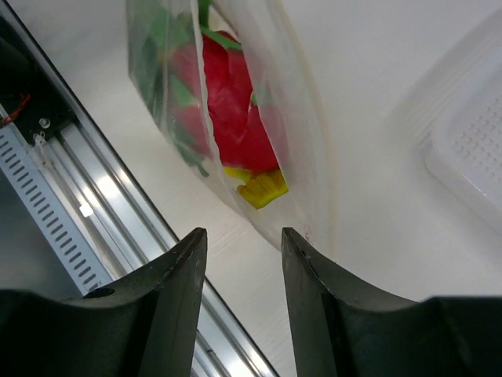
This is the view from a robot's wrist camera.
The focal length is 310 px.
measured fingertip distance to the aluminium rail at pixel column 94, row 212 (inches): 12.2
